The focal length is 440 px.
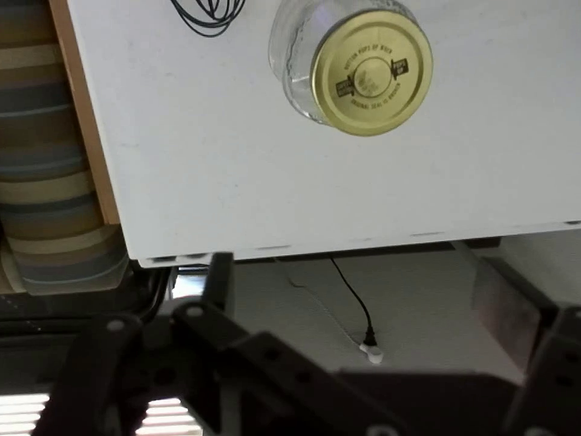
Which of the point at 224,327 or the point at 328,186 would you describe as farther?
the point at 328,186

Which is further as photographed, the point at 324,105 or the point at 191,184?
the point at 191,184

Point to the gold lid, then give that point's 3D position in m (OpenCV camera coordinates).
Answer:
[372, 72], at (0.045, -0.079, 0.244)

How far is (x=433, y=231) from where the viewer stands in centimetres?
51.2

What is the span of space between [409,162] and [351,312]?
1.916ft

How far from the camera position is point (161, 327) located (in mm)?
113

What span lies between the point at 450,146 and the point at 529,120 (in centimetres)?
8.1

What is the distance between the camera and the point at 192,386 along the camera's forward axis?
0.115m

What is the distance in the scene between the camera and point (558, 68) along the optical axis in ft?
1.431

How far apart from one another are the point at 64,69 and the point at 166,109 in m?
0.125

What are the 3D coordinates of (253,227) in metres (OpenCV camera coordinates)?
(-0.041, 0.010, 0.485)

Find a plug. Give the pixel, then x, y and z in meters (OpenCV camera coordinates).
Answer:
(370, 343), at (0.165, 0.258, 0.919)

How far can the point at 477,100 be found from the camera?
44.3 centimetres

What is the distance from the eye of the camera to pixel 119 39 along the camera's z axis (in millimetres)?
381

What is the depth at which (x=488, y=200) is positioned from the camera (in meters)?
0.500

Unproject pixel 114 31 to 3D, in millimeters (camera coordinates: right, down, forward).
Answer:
(-151, -160, 377)

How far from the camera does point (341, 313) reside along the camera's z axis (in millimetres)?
985

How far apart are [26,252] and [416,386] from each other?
54.8cm

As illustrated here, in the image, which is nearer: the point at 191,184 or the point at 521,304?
the point at 521,304
